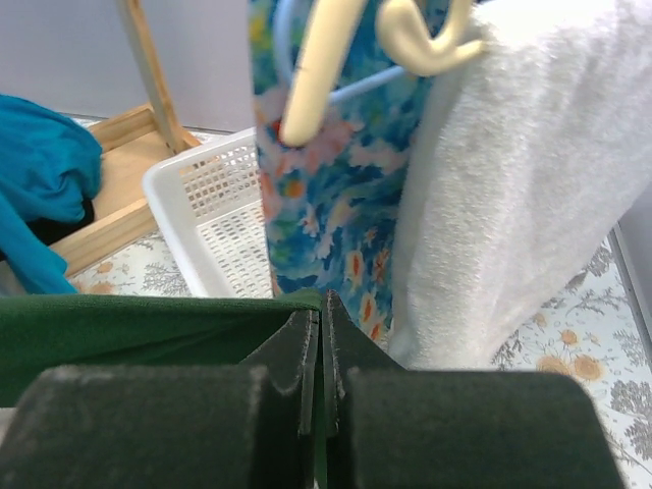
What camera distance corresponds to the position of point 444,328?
21.0 centimetres

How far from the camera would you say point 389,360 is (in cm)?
8.5

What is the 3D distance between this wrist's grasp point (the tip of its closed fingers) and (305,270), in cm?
6.4

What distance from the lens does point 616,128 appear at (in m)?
0.20

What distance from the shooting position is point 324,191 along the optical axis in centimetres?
19.4

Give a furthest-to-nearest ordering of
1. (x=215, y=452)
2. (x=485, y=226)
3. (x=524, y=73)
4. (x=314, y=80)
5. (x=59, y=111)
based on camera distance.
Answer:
(x=59, y=111) → (x=485, y=226) → (x=524, y=73) → (x=314, y=80) → (x=215, y=452)

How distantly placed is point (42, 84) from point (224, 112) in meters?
0.37

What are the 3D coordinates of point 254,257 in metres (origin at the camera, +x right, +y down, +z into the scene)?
(-0.100, 0.011, 0.557)

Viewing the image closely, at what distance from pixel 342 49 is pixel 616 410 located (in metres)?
0.52

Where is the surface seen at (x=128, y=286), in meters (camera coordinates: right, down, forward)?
(-0.263, 0.050, 0.529)

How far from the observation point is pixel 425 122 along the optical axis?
146mm

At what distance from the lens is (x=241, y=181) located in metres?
0.60

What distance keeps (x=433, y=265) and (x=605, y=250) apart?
518 millimetres

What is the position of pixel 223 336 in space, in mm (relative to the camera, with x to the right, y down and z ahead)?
(-39, 33, 151)

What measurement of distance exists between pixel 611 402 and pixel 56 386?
1.802ft

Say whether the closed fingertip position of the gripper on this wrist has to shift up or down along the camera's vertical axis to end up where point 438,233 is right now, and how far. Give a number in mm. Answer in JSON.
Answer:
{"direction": "up", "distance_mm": 26}

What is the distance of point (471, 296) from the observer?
0.631 ft

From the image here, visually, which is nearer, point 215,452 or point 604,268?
point 215,452

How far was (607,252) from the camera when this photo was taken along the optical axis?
56.4cm

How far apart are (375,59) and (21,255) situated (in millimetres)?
351

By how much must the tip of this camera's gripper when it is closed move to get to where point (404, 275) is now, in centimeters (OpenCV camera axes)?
(4.4, -0.5, 6.8)

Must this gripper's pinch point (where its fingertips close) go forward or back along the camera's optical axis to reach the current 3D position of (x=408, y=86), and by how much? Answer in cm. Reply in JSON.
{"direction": "forward", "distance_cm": 2.2}

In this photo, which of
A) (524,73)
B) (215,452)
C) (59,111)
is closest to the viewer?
(215,452)

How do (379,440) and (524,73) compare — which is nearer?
(379,440)

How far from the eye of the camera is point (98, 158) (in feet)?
2.05

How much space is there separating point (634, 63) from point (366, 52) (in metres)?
0.11

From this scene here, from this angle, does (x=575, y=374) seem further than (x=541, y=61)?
Yes
